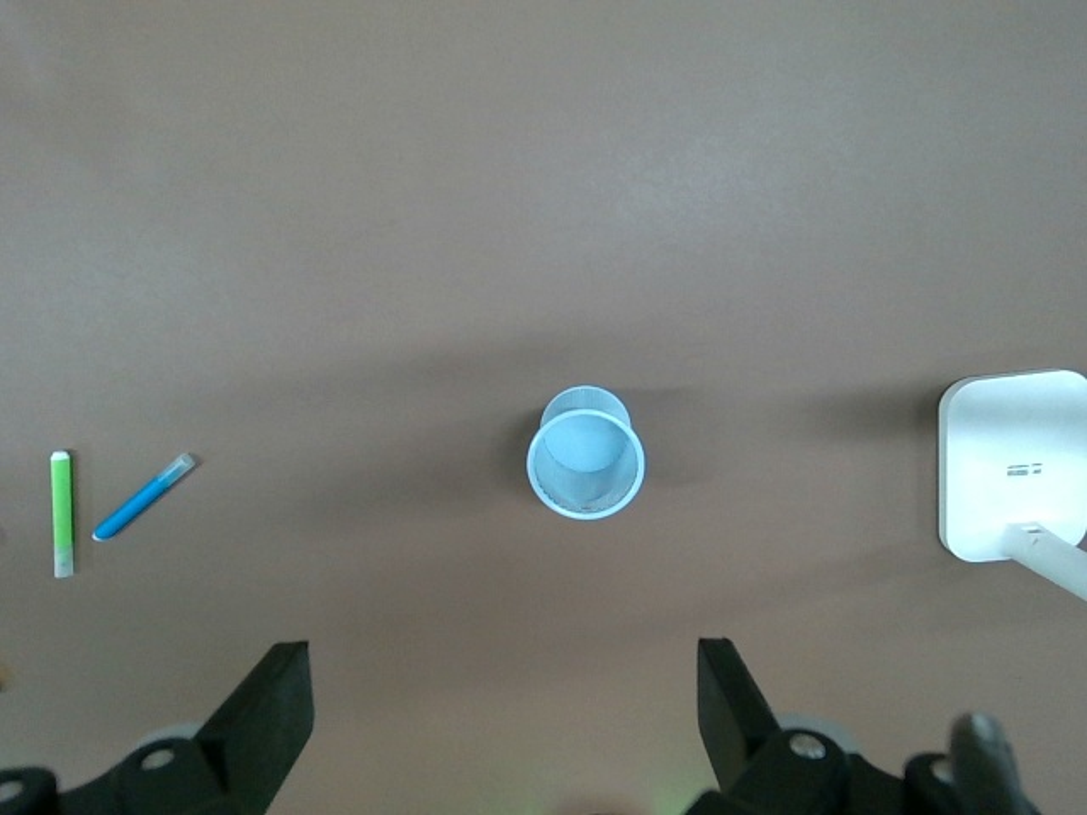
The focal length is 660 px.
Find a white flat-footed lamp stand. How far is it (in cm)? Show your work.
Position in the image: (1013, 432)
Edges: (1013, 374), (1013, 557)
Apparent span = 557 − 374 = 183 px
True span ≈ 15.9 cm
Distance from the camera = focal length × true span / apparent span = 660 × 15.9 / 183 = 57.3 cm
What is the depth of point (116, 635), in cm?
67.6
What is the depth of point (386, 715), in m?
0.678
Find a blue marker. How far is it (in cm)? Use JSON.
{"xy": [129, 510], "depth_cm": 63.1}
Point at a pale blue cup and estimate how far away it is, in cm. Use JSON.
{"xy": [586, 457], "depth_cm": 59.6}
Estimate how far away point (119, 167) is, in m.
0.572
